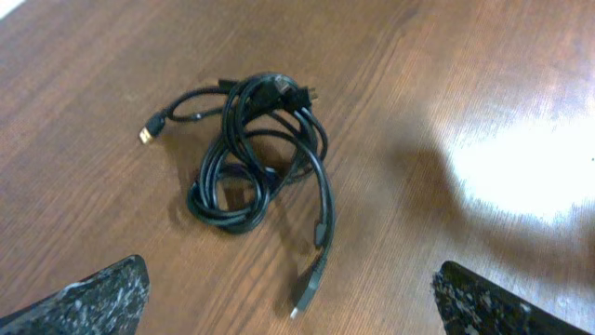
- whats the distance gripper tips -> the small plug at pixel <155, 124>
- ~0.254 m.
